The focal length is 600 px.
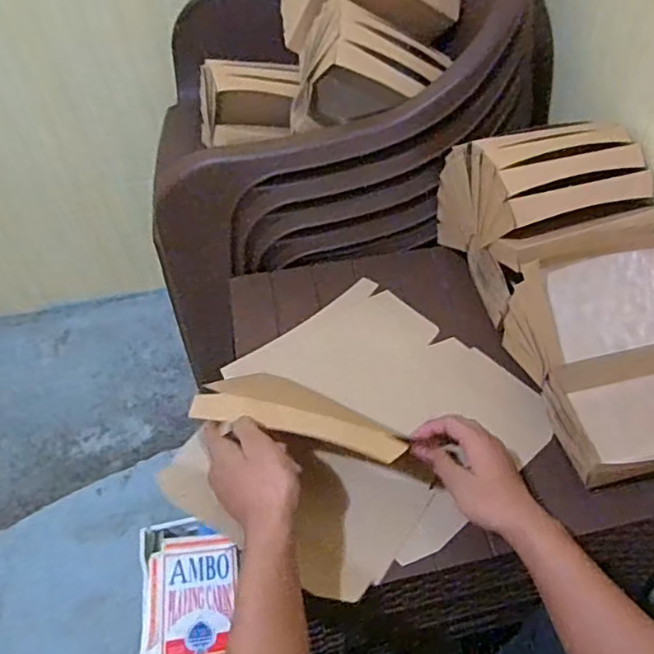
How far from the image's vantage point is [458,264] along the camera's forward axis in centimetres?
82.5

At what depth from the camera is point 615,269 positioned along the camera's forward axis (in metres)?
0.62

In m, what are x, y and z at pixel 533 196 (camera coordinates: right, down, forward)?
(0.227, -0.138, 0.629)

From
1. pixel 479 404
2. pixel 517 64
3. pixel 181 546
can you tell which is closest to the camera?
pixel 479 404

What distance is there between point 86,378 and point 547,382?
1243 mm

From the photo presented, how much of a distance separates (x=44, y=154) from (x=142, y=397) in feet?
1.96

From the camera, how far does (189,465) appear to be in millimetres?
624

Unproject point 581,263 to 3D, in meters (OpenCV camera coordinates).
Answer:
(0.278, -0.067, 0.617)

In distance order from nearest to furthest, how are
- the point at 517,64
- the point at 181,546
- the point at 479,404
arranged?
the point at 479,404, the point at 517,64, the point at 181,546

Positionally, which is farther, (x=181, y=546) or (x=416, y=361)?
(x=181, y=546)

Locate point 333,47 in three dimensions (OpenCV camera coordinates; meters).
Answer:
(0.018, -0.350, 0.793)

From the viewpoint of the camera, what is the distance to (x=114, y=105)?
1.42 meters

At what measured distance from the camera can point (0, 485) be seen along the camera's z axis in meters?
1.38

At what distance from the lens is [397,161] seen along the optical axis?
2.709ft

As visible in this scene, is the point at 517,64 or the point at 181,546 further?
the point at 181,546

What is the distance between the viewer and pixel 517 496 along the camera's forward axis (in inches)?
20.03

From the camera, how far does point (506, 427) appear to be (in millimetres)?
661

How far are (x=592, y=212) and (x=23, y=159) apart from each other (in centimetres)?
133.6

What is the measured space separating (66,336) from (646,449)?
1.47 m

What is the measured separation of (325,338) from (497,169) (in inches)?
11.42

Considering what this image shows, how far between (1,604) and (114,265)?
2.748 ft

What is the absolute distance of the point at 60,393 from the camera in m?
1.52
